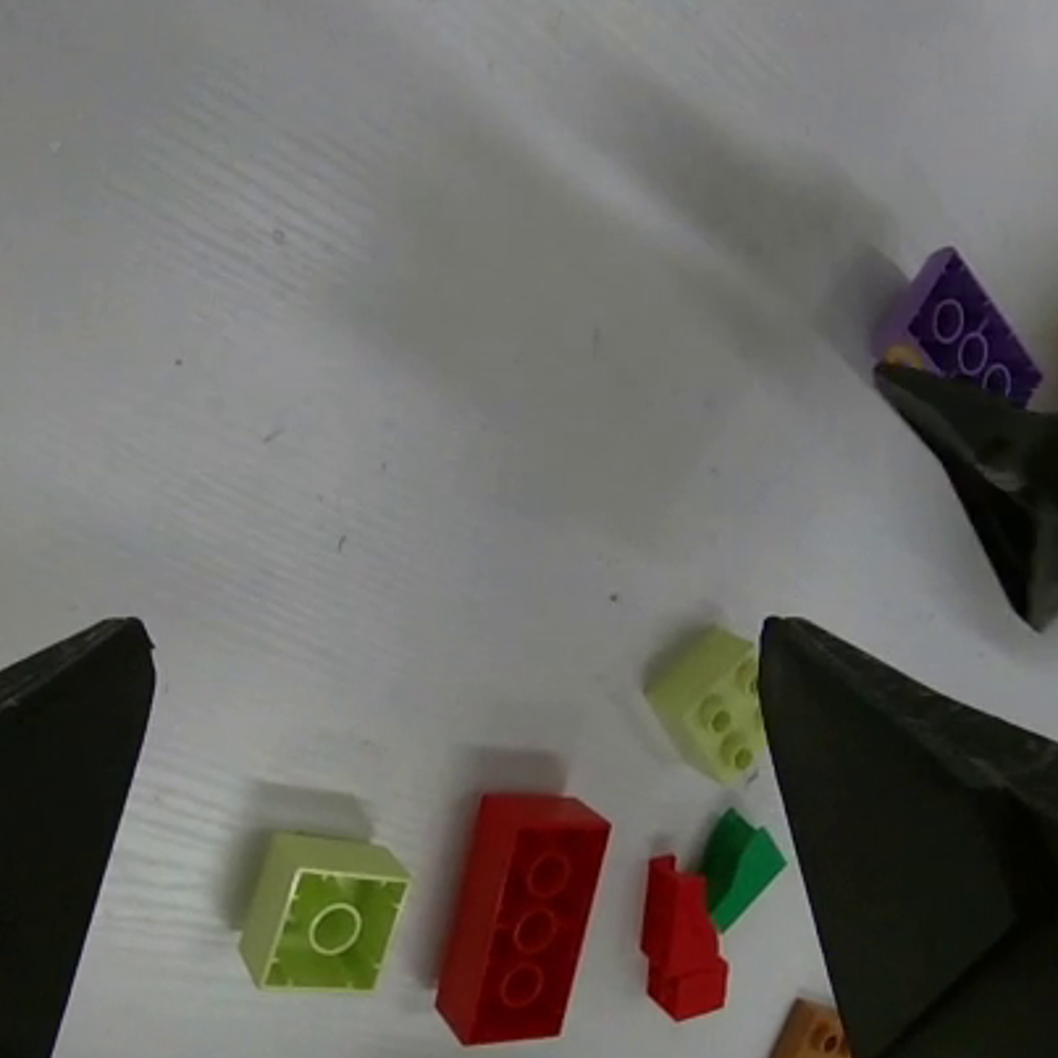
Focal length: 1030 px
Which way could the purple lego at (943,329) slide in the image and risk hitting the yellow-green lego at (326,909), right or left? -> left
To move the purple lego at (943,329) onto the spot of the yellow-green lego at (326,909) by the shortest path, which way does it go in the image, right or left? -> left
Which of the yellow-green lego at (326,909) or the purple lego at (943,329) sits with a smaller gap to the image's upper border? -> the purple lego
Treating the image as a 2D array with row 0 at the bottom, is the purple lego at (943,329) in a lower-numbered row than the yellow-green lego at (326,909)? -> no
